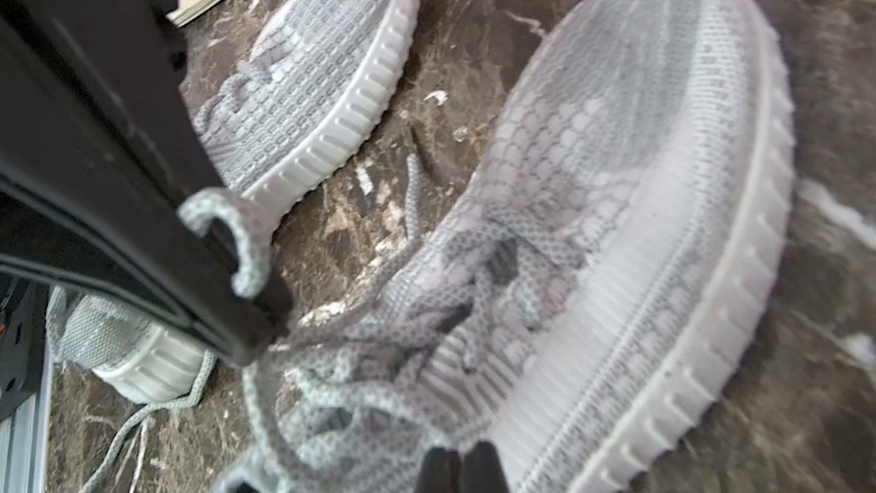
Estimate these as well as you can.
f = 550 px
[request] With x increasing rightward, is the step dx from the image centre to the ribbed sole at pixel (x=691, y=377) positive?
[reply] yes
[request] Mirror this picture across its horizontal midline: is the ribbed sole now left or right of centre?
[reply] right
